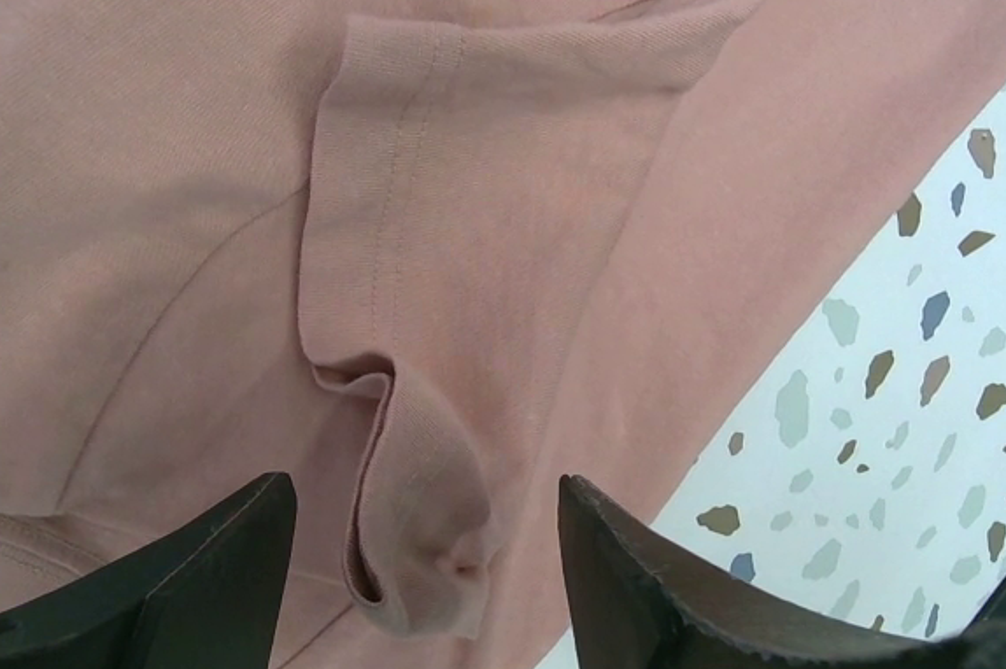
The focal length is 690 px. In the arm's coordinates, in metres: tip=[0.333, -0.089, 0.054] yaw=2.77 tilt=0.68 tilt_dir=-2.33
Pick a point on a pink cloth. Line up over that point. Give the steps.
Pink cloth: pixel (428, 260)
Going straight down, the gripper lands at: (420, 483)
Offset right in the picture ≈ 0.012 m
Offset up in the picture ≈ 0.047 m
Picture right, in the arm's axes = (cos(yaw), sin(yaw)) = (cos(2.77), sin(2.77)) = (-0.932, 0.363)
Picture up, in the arm's axes = (-sin(yaw), cos(yaw)) = (-0.363, -0.932)
Move = offset right * picture right + offset up * picture up = 0.012 * (-0.932, 0.363) + 0.047 * (-0.363, -0.932) = (-0.028, -0.039) m
Target = tip + move = (0.333, -0.089) + (-0.028, -0.039) = (0.305, -0.128) m
Distance to move = sqrt((-0.028)^2 + (-0.039)^2) = 0.048 m
Lined up before the move (within 0.02 m)? 0.048 >= 0.02, so no
